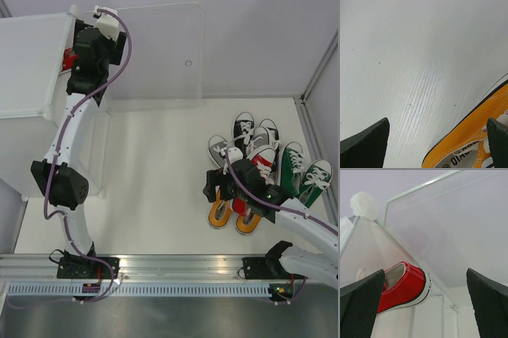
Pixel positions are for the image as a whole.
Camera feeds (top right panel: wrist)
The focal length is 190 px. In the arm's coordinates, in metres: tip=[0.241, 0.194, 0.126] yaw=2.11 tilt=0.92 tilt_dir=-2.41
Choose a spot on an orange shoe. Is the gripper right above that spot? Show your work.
Orange shoe: at (478, 138)
Spot straight below the gripper: (457, 113)
Gap right in the picture ≈ 0.030 m
Gap up in the picture ≈ -0.020 m
Picture right, in the arm's axes = (cos(yaw), sin(yaw)) = (cos(2.11), sin(2.11)) = (-0.513, 0.858)
Picture up, in the arm's axes = (-sin(yaw), cos(yaw)) = (-0.858, -0.513)
Move = gap right · picture right + gap up · picture up = 0.030 · (-0.513, 0.858) + (-0.020) · (-0.858, -0.513) = (0.002, 0.036) m
Target = tip + move = (0.241, 0.194) + (0.002, 0.036) = (0.243, 0.230) m
Length of the move = √(0.002² + 0.036²) = 0.036 m
Lined up (within 0.02 m)? 0.036 ≥ 0.02, so no
